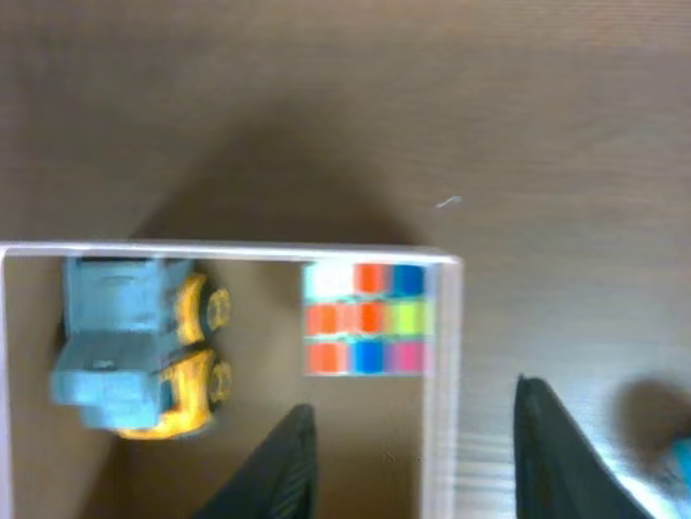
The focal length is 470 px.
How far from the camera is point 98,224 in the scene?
30.5cm

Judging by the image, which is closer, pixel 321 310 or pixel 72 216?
pixel 321 310

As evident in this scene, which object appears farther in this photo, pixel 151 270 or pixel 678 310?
pixel 678 310

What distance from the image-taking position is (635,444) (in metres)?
0.28

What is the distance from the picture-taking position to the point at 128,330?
0.24 metres

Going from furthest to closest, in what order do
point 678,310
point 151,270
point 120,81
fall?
1. point 120,81
2. point 678,310
3. point 151,270

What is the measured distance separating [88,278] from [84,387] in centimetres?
5.1

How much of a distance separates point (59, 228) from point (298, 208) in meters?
0.15

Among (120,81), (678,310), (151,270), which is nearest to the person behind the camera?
(151,270)

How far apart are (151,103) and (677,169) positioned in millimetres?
327

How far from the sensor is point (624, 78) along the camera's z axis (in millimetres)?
270

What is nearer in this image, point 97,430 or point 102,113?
point 97,430

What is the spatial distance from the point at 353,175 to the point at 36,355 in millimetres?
187

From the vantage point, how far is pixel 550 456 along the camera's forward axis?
0.224 ft

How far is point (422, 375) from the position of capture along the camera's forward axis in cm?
29.0

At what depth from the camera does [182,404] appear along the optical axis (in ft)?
0.82

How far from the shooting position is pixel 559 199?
277mm

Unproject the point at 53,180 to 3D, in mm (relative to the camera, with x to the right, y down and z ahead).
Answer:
(-184, -50, 307)

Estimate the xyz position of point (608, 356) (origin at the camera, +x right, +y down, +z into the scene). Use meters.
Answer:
(0.164, 0.060, 0.279)

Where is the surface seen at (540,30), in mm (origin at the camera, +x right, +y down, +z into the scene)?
(118, -138, 273)

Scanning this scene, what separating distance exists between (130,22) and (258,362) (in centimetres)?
22.6

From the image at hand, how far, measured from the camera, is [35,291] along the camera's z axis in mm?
219

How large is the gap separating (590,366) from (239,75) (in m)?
0.28
